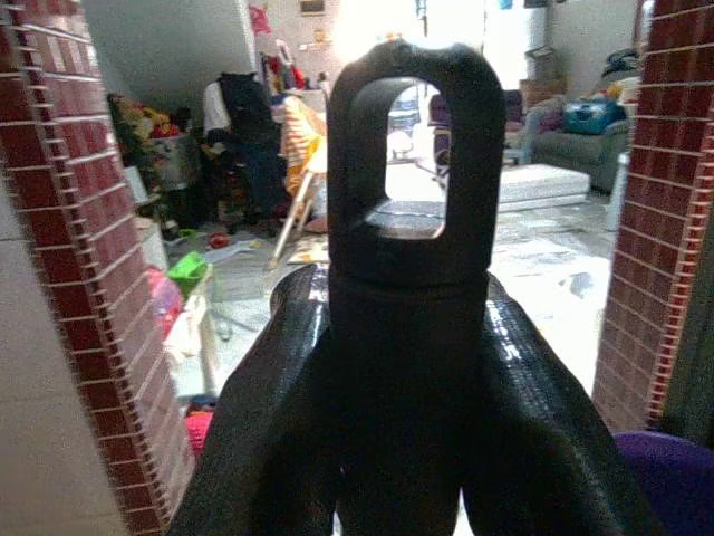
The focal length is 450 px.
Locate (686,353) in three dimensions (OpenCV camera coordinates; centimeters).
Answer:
(55.2, 15.2, 74.7)

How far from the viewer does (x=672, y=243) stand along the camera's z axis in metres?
0.73

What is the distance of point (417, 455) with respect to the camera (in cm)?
6.6

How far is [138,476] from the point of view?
68.4cm

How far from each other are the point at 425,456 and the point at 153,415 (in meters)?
0.78

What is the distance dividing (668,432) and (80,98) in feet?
3.59

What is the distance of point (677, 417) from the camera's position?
79.8 cm

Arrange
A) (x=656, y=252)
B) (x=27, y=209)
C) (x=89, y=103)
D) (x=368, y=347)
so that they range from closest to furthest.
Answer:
(x=368, y=347), (x=27, y=209), (x=89, y=103), (x=656, y=252)

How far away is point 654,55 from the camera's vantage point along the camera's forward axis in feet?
2.40

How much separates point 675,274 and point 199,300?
104.6 cm

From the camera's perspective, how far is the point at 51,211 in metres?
0.53

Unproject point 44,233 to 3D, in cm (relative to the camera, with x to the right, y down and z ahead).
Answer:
(-37.0, -3.3, 53.3)

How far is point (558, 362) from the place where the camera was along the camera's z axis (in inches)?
2.93

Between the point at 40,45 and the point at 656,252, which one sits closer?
the point at 40,45

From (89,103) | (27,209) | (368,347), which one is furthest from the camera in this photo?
(89,103)

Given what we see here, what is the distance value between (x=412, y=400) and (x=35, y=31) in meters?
0.65

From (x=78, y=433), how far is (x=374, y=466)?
73.6cm

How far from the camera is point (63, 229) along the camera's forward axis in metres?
0.54

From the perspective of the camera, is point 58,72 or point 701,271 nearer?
point 58,72

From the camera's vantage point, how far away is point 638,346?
83.4 centimetres

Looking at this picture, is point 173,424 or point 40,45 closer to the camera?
point 40,45

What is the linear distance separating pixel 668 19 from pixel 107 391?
1.00 metres

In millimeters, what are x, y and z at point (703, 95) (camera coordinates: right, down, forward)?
(503, -240, 650)
